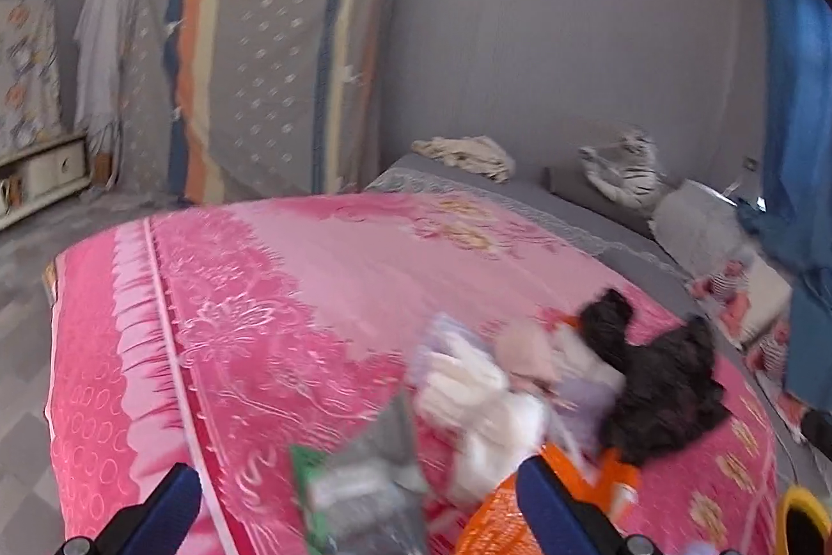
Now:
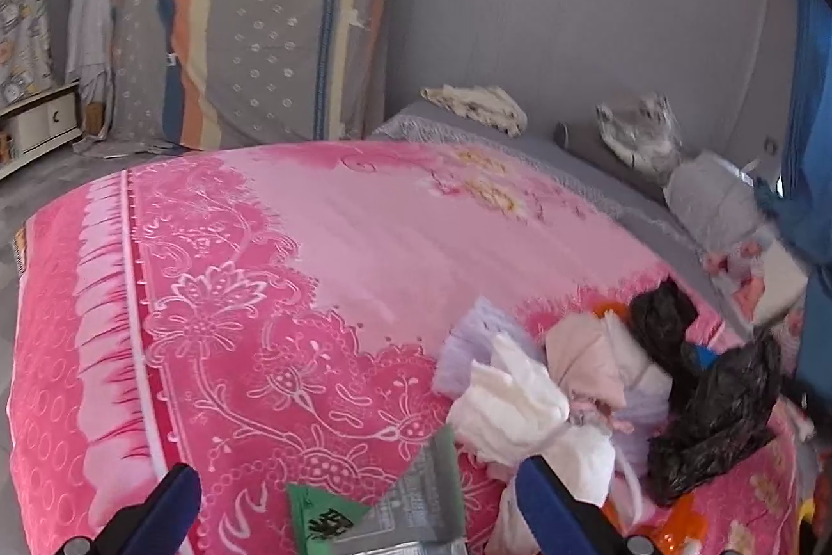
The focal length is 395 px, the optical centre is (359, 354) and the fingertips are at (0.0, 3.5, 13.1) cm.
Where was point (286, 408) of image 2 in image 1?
[290, 396]
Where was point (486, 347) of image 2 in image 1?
[443, 345]
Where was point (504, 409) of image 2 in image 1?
[454, 384]
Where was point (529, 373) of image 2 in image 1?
[473, 357]
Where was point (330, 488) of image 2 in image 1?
[323, 450]
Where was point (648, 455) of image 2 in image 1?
[593, 430]
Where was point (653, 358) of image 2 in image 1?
[603, 359]
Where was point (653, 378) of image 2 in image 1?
[605, 375]
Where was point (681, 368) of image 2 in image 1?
[626, 361]
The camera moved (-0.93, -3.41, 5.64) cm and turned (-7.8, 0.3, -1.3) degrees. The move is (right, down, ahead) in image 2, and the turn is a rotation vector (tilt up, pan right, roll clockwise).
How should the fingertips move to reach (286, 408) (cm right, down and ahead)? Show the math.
In image 1: (290, 396)
Lens distortion: small
Corrected for the turn = (290, 396) rotated by (7.8, -0.3, 1.3) degrees = (288, 340)
Shift in y = 340 - 408 = -68 px
Pixels from centre = 340 - 354 = -14 px
Depth = (focal length * move down - pixels from centre * move ahead) / shift = (395 * (-3.41) - (-14) * 5.64) / (-68) = (-1346.95 - (-78.96)) / (-68) = -1267.99 / (-68) = 18.6 cm
Right of the camera = (x - centre x) * depth / focal length = (286 - 359) * 18.6 / 395 = -3.4 cm
Down from the camera = (y - centre y) * depth / focal length = (408 - 354) * 18.6 / 395 = 2.5 cm
From the fingertips = (right, down, depth) - fingertips = (-3.4, 2.5, 18.6) - (0.0, 3.5, 13.1) = (-3.4, -1.0, 5.5) cm
Between the fingers? no
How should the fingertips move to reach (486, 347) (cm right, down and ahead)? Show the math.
In image 1: (443, 345)
Lens distortion: small
Corrected for the turn = (443, 345) rotated by (7.8, -0.3, 1.3) degrees = (443, 293)
Shift in y = 293 - 347 = -54 px
Pixels from centre = 293 - 354 = -61 px
Depth = (focal length * move down - pixels from centre * move ahead) / shift = (395 * (-3.41) - (-61) * 5.64) / (-54) = (-1346.95 - (-344.04)) / (-54) = -1002.91 / (-54) = 18.6 cm
Right of the camera: about 6.3 cm
Down from the camera: about -0.4 cm
From the fingertips = (right, down, depth) - fingertips = (6.3, -0.4, 18.6) - (0.0, 3.5, 13.1) = (6.3, -3.9, 5.5) cm
Between the fingers? no
